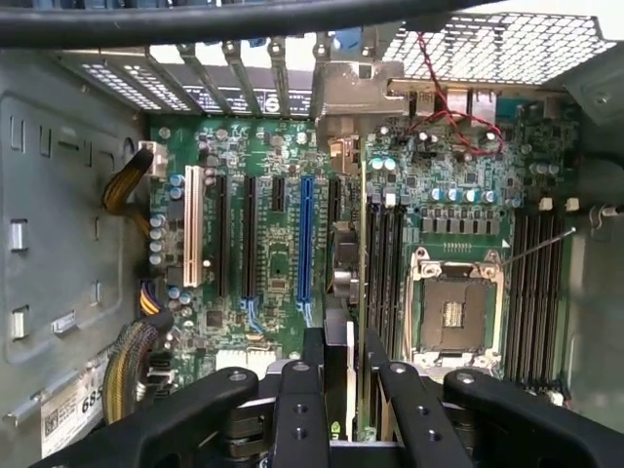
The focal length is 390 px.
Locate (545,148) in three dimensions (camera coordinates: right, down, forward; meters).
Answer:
(0.178, -0.068, 0.290)

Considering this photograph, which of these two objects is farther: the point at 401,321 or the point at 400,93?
the point at 401,321

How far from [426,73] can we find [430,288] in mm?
151

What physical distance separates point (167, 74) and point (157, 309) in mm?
142

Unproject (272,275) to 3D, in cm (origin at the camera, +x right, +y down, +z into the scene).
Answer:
(-2.9, 2.8, 28.8)

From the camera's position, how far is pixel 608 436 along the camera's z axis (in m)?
0.077

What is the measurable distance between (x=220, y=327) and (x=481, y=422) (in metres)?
0.222

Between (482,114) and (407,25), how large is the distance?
0.129m

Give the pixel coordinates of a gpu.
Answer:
(358, 253)

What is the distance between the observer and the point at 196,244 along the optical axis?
273mm

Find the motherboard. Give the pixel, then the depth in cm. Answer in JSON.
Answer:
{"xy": [278, 263], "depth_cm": 28.8}

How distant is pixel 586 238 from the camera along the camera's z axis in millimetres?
286

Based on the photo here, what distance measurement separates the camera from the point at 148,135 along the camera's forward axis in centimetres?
28.1

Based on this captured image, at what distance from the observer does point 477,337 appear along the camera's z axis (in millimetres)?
294

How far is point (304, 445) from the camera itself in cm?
7.3

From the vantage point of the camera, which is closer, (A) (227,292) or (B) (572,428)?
(B) (572,428)

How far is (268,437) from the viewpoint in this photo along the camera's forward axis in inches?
3.92

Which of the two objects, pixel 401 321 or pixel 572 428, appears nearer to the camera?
pixel 572 428

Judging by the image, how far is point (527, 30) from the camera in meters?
0.157
